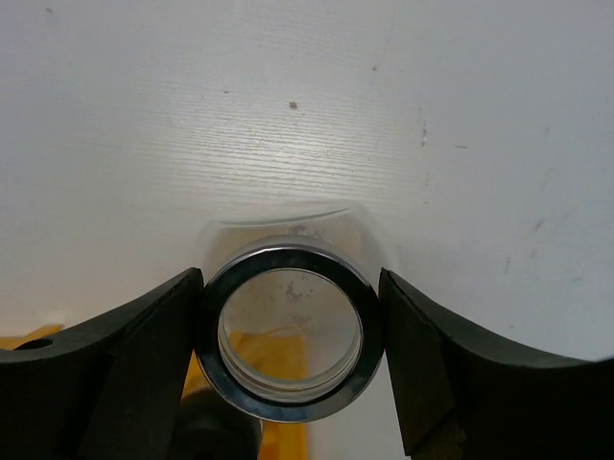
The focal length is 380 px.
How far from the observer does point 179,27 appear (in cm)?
29.8

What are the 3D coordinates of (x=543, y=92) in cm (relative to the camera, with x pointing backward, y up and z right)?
(-31.2, 12.1, 19.9)

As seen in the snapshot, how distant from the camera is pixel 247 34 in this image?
0.985 ft

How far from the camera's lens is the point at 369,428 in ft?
1.107

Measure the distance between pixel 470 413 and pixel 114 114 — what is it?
1.076 ft

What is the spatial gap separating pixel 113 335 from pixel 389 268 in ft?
0.878

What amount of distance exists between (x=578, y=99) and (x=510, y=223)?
4.66 inches

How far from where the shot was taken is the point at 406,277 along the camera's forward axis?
325 millimetres

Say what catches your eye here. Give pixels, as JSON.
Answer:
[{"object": "wide clear jar", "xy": [291, 340]}]

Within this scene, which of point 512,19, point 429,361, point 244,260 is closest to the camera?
point 429,361

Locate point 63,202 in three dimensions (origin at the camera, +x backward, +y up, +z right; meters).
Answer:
(-0.310, 0.028, -0.203)

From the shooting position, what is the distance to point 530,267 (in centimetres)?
32.7

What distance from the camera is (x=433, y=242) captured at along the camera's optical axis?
32.2 cm

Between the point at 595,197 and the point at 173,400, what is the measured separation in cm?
36.7

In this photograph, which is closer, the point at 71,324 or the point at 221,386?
the point at 221,386

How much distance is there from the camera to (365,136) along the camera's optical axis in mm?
312

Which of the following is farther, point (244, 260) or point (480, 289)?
point (480, 289)

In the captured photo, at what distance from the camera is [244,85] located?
0.304 m
